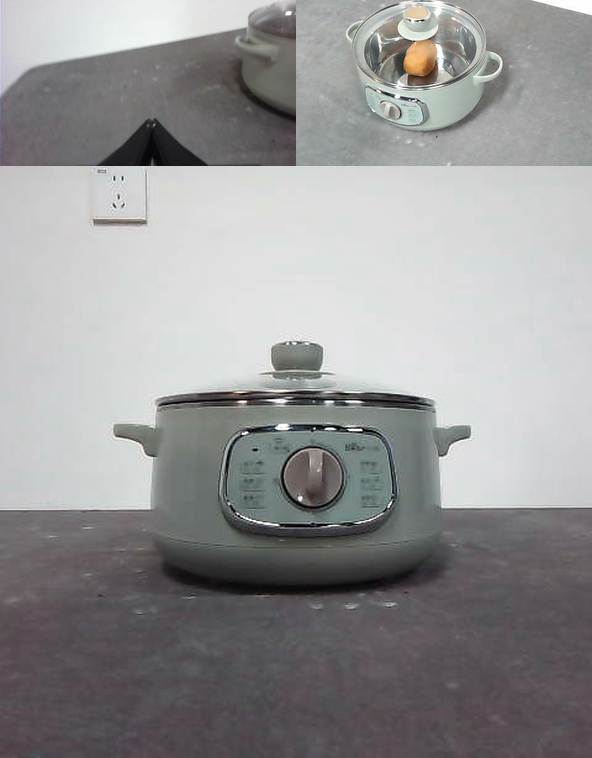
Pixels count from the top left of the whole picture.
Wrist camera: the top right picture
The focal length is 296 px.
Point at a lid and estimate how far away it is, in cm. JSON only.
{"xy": [450, 26], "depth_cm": 58.1}
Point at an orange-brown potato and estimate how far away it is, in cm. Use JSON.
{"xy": [420, 57], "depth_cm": 56.1}
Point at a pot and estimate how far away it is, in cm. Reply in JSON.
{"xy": [450, 105], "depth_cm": 51.4}
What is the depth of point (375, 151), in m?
0.552
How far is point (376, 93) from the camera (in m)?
0.509
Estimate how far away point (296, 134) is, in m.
0.574
